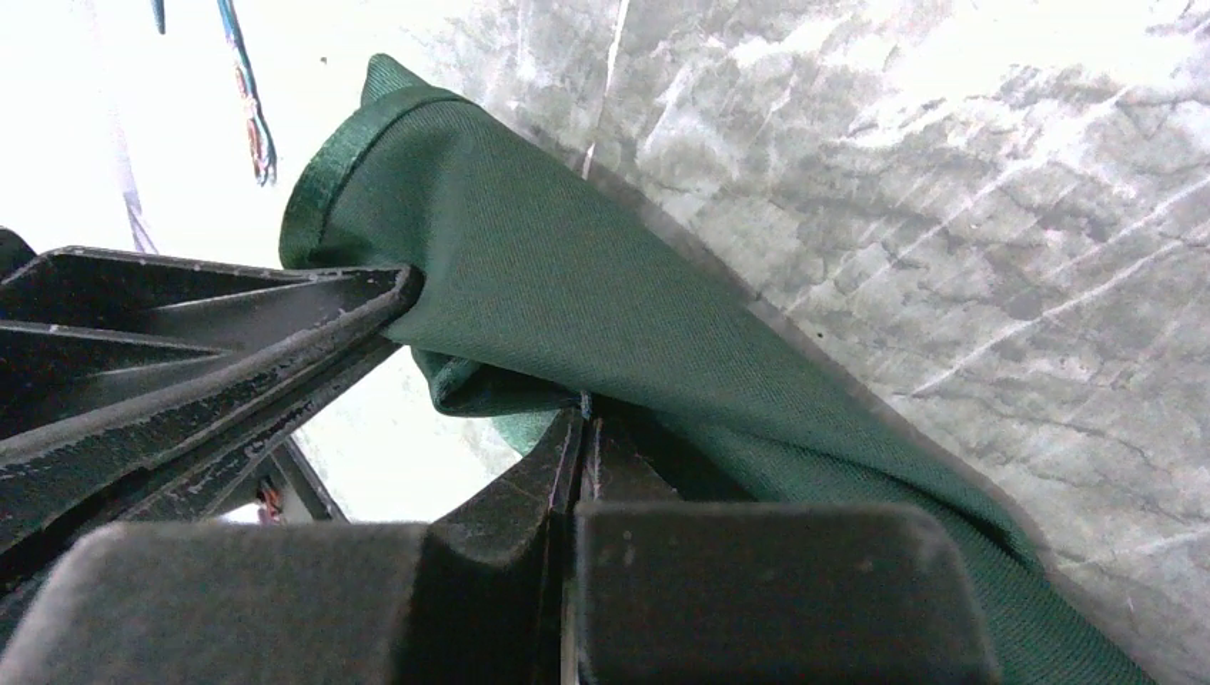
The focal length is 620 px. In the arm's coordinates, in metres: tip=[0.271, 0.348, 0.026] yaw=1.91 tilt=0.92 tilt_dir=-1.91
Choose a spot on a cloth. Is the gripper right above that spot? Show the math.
Cloth: pixel (565, 310)
Spot straight below the gripper: (627, 402)
Error right in the picture ≈ 0.016 m (as if seen from straight overhead; perspective puts the point's pixel left of the landing spot)
Error up in the picture ≈ 0.035 m
Picture right, in the arm's axes = (cos(yaw), sin(yaw)) = (cos(1.91), sin(1.91)) = (-0.333, 0.943)
Picture up, in the arm's axes = (-sin(yaw), cos(yaw)) = (-0.943, -0.333)
Move = error right · picture right + error up · picture up = 0.016 · (-0.333, 0.943) + 0.035 · (-0.943, -0.333) = (-0.038, 0.003) m
Goal = tip + move = (0.271, 0.348) + (-0.038, 0.003) = (0.233, 0.351) m
Distance to move = √((-0.038)² + 0.003²) = 0.038 m
Lined up (within 0.02 m)? 0.038 ≥ 0.02, so no
